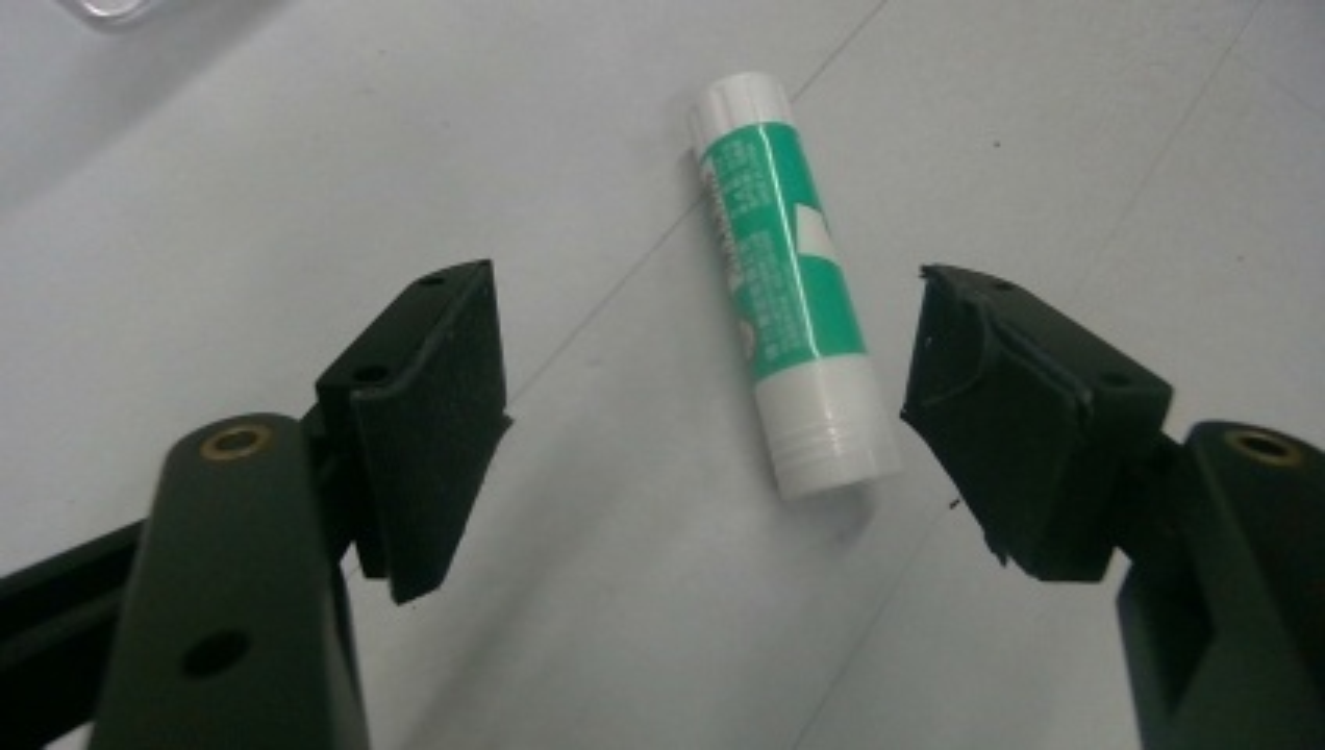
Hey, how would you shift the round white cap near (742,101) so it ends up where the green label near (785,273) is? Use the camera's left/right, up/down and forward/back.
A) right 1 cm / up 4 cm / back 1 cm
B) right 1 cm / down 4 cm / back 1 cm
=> B)
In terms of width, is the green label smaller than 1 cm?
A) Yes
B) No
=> B)
